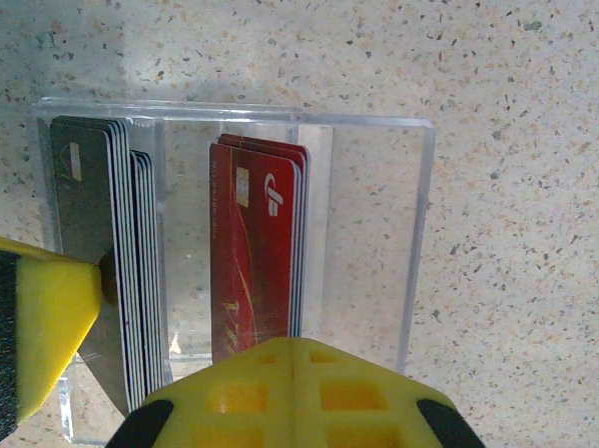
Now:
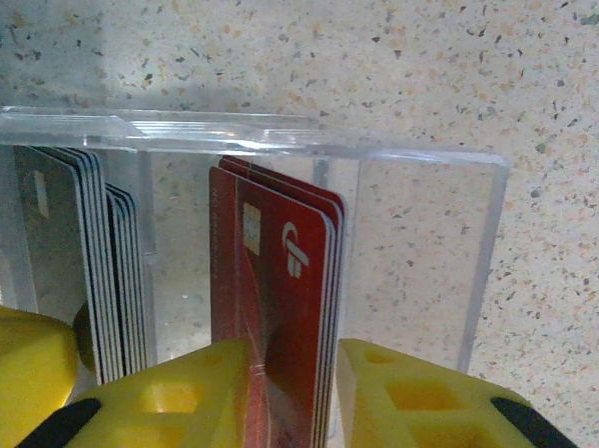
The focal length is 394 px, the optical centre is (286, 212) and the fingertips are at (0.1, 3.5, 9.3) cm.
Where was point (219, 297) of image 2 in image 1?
[217, 252]
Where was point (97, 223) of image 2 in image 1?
[122, 175]
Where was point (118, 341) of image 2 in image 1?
[136, 274]
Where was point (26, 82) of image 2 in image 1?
[61, 77]
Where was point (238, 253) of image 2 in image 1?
[233, 211]
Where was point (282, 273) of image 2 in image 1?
[265, 215]
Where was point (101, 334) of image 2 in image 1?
[123, 267]
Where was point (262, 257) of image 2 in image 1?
[250, 207]
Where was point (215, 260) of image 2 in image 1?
[214, 222]
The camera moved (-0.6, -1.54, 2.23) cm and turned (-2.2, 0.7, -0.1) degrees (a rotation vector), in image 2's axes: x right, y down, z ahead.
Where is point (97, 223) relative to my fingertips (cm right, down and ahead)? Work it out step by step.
Same point in image 1: (122, 175)
Lens distortion: small
Without the rotation = (122, 175) rotated by (2.2, -0.7, 0.1) degrees = (116, 159)
Disparity in y = 159 − 223 = -64 px
Pixels from centre = 159 − 212 = -53 px
Depth = (focal length × move down − pixels from centre × move ahead) / disparity = (394 × (-1.54) − (-53) × 2.23) / (-64) = (-606.76 − (-118.19)) / (-64) = -488.57 / (-64) = 7.6 cm
Right of the camera = (x − centre x) × depth / focal length = (97 − 286) × 7.6 / 394 = -3.6 cm
Down from the camera = (y − centre y) × depth / focal length = (223 − 212) × 7.6 / 394 = 0.2 cm
From the fingertips = (right, down, depth) − fingertips = (-3.6, 0.2, 7.6) − (0.1, 3.5, 9.3) = (-3.7, -3.3, -1.7) cm
Between the fingers? no
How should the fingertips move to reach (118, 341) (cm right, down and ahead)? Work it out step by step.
Same point in image 1: (136, 274)
Lens distortion: small
Without the rotation = (136, 274) rotated by (2.2, -0.7, 0.1) degrees = (131, 259)
Disparity in y = 259 − 341 = -82 px
Pixels from centre = 259 − 212 = 47 px
Depth = (focal length × move down − pixels from centre × move ahead) / disparity = (394 × (-1.54) − 47 × 2.23) / (-82) = (-606.76 − 104.81) / (-82) = -711.57 / (-82) = 8.7 cm
Right of the camera = (x − centre x) × depth / focal length = (118 − 286) × 8.7 / 394 = -3.7 cm
Down from the camera = (y − centre y) × depth / focal length = (341 − 212) × 8.7 / 394 = 2.8 cm
From the fingertips = (right, down, depth) − fingertips = (-3.7, 2.8, 8.7) − (0.1, 3.5, 9.3) = (-3.8, -0.7, -0.6) cm
Between the fingers? maybe
